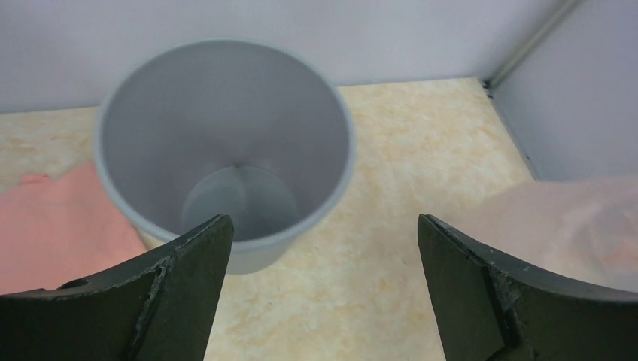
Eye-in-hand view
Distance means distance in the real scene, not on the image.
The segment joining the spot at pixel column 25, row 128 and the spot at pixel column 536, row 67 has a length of 40.9 in.
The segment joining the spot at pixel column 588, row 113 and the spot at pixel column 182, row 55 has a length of 30.1 in.
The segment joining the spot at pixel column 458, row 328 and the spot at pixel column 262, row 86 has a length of 14.6 in.
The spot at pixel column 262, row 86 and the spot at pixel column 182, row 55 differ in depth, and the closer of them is the spot at pixel column 182, row 55.
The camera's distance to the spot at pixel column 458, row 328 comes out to 4.1 in.
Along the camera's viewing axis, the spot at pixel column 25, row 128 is 21.6 in out.
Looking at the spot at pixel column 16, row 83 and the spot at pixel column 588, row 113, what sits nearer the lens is the spot at pixel column 16, row 83.
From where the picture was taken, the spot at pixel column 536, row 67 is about 29.5 in away.
